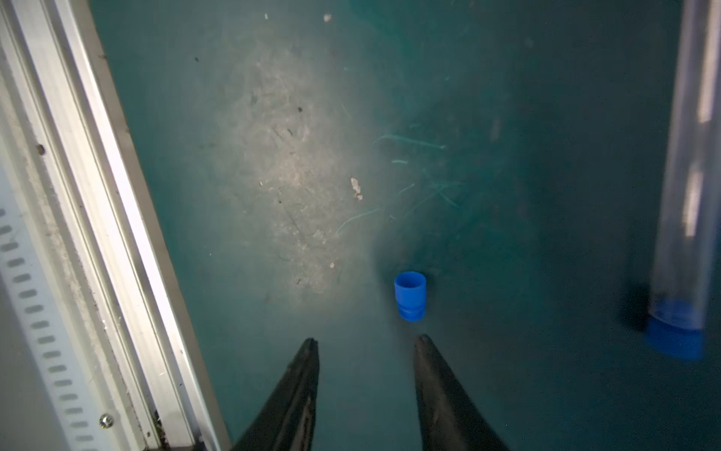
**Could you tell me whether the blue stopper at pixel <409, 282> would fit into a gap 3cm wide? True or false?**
True.

